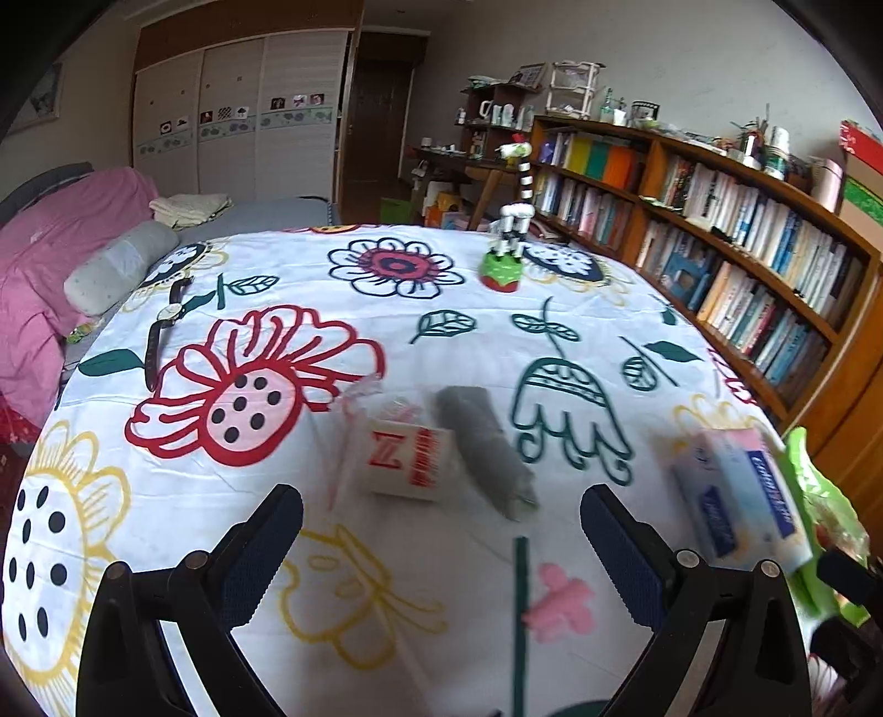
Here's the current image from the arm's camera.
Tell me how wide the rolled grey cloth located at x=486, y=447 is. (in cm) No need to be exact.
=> 3 centimeters
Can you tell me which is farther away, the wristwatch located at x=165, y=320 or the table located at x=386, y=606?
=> the wristwatch
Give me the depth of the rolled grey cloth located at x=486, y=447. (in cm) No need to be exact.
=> 18 centimeters
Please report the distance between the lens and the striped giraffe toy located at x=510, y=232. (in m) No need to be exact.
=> 0.32 meters
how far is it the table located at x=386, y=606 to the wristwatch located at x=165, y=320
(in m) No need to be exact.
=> 0.31 meters
